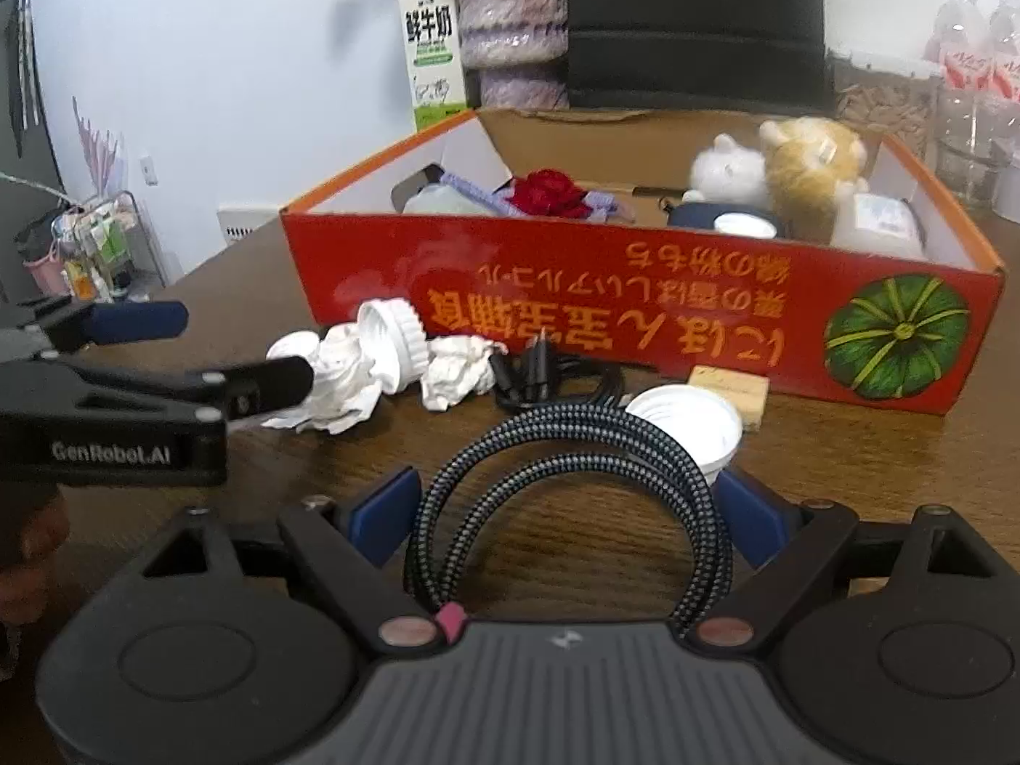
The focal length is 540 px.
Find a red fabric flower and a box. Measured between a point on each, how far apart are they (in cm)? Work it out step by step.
Red fabric flower: pixel (545, 192), depth ≈ 33.9 cm
Box: pixel (654, 294), depth ≈ 20.6 cm
Difference in the image plane ≈ 9.2 cm
Depth difference = 33.9 - 20.6 = 13.3 cm
Total distance = sqrt(difference in the image plane^2 + depth difference^2) = sqrt(9.2^2 + 13.3^2) = 16.2 cm
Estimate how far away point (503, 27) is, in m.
0.499
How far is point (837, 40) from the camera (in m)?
0.478
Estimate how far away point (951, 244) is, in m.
0.202
